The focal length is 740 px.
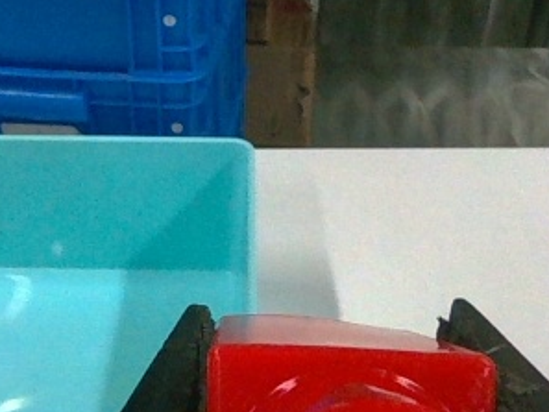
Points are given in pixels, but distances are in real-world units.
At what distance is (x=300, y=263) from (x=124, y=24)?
27.9cm

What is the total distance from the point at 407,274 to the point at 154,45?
307 mm

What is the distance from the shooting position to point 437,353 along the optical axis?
79 mm

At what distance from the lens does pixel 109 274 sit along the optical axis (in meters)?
0.50

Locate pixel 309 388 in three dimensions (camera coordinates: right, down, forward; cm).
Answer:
(0.3, 1.9, 7.6)

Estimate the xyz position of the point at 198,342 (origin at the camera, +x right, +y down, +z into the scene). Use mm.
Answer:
(-9, 16, 88)

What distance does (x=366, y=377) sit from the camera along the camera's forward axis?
7.6 cm

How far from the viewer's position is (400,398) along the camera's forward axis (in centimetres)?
7.4

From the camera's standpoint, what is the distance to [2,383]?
1.373 ft

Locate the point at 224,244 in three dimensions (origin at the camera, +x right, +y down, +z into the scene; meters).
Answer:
(-0.034, 0.026, 0.496)

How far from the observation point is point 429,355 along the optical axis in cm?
7.9

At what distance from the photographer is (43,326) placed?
0.46m

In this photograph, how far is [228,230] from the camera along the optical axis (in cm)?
49.0

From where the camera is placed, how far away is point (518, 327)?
490 mm
